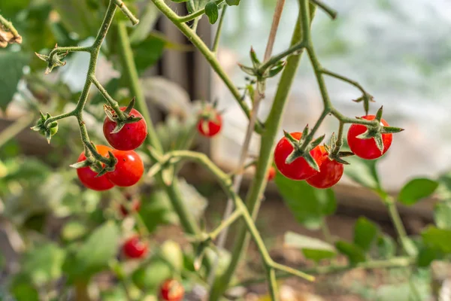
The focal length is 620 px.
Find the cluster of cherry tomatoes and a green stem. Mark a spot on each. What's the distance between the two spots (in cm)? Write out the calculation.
Cluster of cherry tomatoes: pixel (324, 160), depth ≈ 27.9 cm
Green stem: pixel (261, 162), depth ≈ 35.6 cm
Offset in the image plane ≈ 2.4 cm
Depth offset = 35.6 − 27.9 = 7.7 cm
Distance = √(offset in the image plane² + depth offset²) = √(2.4² + 7.7²) = 8.1 cm
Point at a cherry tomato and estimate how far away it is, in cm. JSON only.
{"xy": [298, 163], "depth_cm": 27.1}
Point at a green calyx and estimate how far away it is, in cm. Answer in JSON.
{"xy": [303, 148], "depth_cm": 26.6}
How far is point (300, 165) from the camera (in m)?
0.27
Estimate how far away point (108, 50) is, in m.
0.41
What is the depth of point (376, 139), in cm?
26.3
